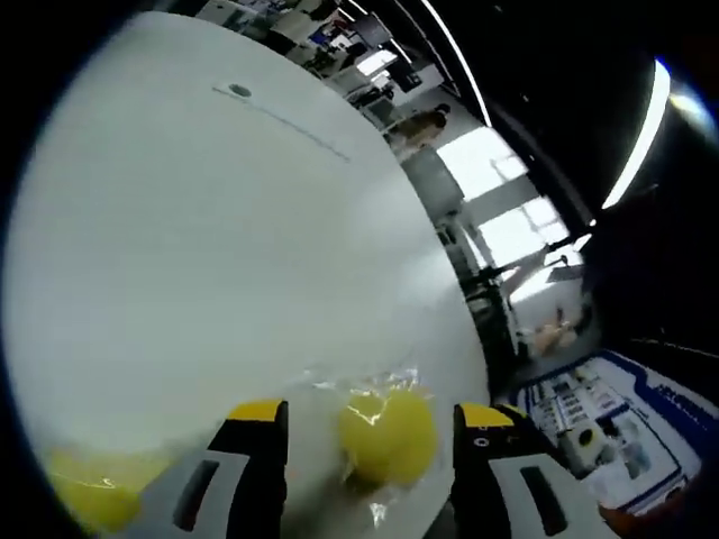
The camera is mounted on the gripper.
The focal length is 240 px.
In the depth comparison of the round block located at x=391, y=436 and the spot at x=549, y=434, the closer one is the round block located at x=391, y=436.
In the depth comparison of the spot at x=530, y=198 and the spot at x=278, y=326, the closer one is the spot at x=278, y=326.
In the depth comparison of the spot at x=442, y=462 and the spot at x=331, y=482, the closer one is the spot at x=331, y=482.
